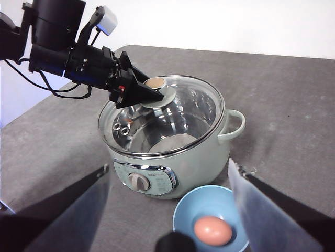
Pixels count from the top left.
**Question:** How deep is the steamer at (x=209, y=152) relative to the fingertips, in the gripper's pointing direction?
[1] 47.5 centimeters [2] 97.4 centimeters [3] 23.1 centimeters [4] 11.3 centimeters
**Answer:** [3]

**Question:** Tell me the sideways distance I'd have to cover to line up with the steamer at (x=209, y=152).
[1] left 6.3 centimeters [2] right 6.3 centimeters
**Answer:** [2]

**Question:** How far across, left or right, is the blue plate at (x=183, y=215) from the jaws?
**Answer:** Right 2.0 centimeters.

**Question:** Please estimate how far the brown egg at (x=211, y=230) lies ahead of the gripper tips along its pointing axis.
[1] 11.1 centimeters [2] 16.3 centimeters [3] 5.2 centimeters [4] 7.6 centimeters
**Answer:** [2]

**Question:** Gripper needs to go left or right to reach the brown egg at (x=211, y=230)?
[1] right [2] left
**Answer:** [1]

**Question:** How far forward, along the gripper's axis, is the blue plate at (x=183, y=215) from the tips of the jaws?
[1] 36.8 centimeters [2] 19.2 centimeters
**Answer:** [2]

